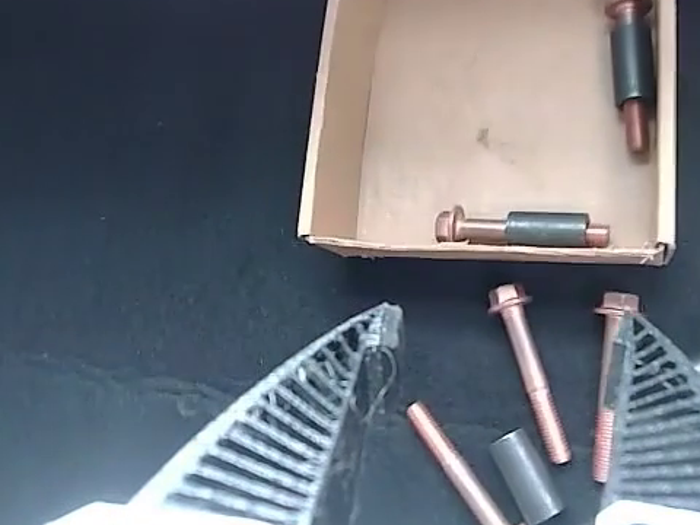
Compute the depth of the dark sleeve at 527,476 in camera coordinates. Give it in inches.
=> The depth is 10.5 inches.
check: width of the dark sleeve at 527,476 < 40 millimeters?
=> Yes
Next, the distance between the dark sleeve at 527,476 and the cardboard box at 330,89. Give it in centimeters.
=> I'd say 18.6 centimeters.
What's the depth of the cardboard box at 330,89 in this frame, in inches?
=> About 11.9 inches from the camera.
